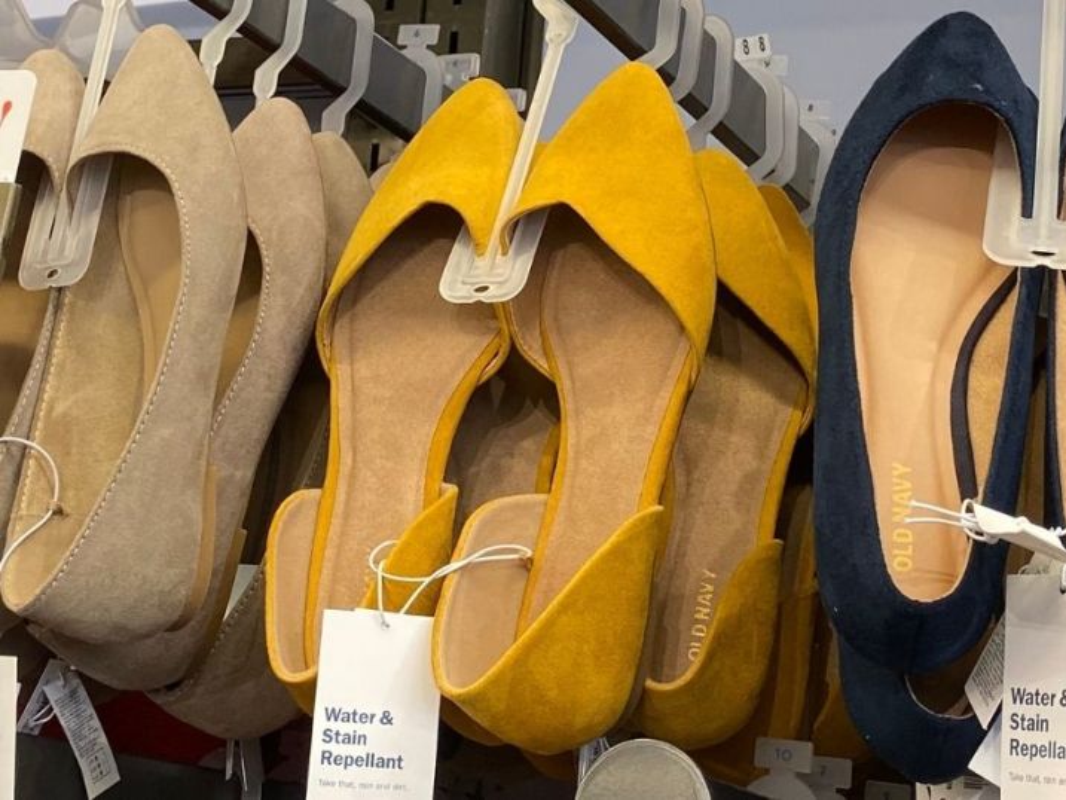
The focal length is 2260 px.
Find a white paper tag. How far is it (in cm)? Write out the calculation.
Position in the image: (1059, 686)
Edges: (1056, 797), (1062, 577)
Size in the image = √((1062 - 1056)² + (797 - 577)²) = 220 px
Physical size ≈ 7.0 cm
Distance from the camera = focal length · physical size / size in the image = 2260 · 7.0 / 220 = 71.9 cm
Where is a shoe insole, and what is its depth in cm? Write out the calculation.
Position in the image: (921, 327)
Edges: (910, 598), (934, 109)
Size in the image = √((934 - 910)² + (598 - 109)²) = 490 px
Physical size ≈ 18.1 cm
Distance from the camera = focal length · physical size / size in the image = 2260 · 18.1 / 490 = 83.5 cm
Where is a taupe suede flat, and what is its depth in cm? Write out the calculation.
Position in the image: (240, 378)
Edges: (152, 684), (299, 109)
Size in the image = √((299 - 152)² + (684 - 109)²) = 593 px
Physical size ≈ 23.6 cm
Distance from the camera = focal length · physical size / size in the image = 2260 · 23.6 / 593 = 89.9 cm
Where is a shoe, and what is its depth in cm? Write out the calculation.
Position in the image: (605, 430)
Edges: (531, 747), (653, 70)
Size in the image = √((653 - 531)² + (747 - 70)²) = 688 px
Physical size ≈ 26.1 cm
Distance from the camera = focal length · physical size / size in the image = 2260 · 26.1 / 688 = 85.7 cm
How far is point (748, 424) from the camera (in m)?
0.924
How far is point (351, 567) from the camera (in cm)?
87.0
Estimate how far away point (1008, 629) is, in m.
0.740
